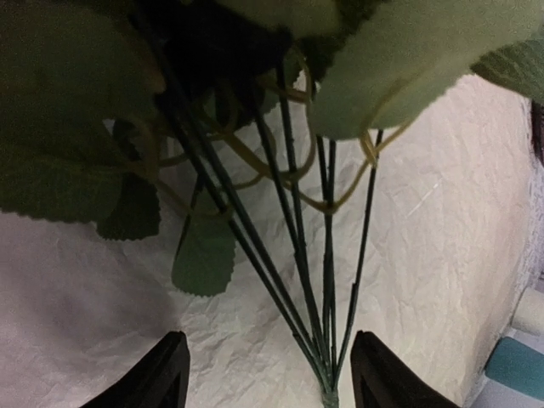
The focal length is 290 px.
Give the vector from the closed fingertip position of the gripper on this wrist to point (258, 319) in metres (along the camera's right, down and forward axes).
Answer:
(-0.005, -0.003, 0.019)

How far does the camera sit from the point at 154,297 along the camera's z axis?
9.2 cm

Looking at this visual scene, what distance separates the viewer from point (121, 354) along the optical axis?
0.288 ft

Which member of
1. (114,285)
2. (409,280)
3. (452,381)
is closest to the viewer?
(114,285)

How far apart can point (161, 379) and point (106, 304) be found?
0.110 ft

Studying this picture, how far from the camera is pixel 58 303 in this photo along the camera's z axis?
0.251ft

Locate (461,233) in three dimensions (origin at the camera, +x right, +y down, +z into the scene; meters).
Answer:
(0.154, 0.027, 0.196)

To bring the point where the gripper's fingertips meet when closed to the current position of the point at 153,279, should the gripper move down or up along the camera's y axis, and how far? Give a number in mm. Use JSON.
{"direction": "up", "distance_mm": 25}

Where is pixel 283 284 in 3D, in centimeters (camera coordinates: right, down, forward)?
(0.6, 3.5, 11.6)

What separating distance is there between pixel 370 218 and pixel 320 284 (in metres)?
0.04

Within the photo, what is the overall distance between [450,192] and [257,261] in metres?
0.15

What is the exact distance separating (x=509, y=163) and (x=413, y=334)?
0.727 ft

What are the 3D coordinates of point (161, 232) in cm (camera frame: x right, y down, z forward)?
(-3.6, 1.1, 9.1)

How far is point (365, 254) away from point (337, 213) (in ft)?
0.10

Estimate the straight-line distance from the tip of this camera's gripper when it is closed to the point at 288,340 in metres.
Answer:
0.03

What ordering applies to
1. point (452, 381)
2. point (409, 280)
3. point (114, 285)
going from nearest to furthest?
point (114, 285)
point (409, 280)
point (452, 381)

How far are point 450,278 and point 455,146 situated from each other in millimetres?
107

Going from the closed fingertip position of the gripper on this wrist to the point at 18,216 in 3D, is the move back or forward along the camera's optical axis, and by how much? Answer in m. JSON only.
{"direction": "back", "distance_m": 0.027}

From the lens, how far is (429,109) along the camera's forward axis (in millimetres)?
151

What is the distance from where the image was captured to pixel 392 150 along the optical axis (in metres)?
0.14

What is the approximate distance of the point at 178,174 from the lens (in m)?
0.09

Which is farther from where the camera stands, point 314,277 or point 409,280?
point 409,280

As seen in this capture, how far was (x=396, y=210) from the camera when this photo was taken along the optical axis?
146mm

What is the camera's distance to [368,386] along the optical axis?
76mm

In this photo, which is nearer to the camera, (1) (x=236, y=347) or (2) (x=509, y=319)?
(1) (x=236, y=347)

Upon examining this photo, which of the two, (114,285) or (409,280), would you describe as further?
(409,280)

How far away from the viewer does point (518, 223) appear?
0.982 ft
